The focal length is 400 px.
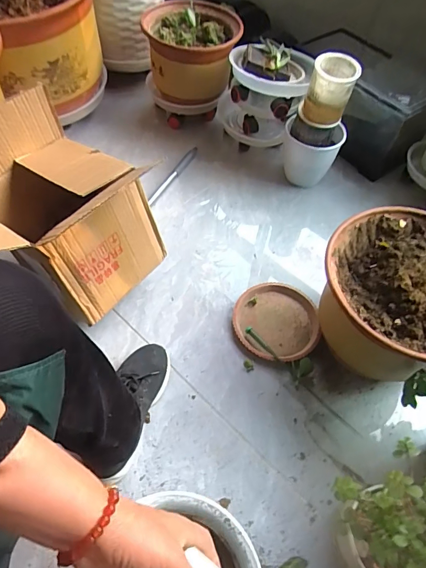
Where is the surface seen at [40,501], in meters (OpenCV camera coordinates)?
(-0.121, 0.152, 0.280)

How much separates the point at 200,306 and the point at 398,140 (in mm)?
728

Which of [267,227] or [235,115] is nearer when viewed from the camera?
[267,227]

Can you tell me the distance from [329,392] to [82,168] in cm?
64.2

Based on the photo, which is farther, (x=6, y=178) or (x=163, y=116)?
(x=163, y=116)

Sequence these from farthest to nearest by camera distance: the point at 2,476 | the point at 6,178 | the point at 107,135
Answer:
the point at 107,135, the point at 6,178, the point at 2,476

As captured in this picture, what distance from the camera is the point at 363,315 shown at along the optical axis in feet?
2.16

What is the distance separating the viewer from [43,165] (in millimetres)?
760

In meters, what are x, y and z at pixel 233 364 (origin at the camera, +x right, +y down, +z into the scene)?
(0.041, 0.163, 0.815)

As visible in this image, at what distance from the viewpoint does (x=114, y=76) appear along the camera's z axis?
4.316ft

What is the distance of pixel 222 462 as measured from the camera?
27.94 inches

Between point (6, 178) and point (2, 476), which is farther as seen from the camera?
point (6, 178)

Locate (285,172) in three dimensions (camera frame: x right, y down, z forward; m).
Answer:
(0.204, -0.312, 1.122)

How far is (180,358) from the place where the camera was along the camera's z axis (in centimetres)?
81.1

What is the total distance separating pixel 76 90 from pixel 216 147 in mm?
426

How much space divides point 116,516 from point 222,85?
1.13 meters

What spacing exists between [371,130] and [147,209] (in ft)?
2.60

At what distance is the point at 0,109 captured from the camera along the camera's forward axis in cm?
69.9

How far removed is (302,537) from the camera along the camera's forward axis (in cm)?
65.5

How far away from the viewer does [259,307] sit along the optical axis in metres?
0.89

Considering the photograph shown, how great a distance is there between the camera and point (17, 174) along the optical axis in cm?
76.4

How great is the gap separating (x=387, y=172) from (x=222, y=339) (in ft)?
2.46

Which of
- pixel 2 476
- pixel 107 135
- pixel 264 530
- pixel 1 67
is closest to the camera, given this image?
pixel 2 476
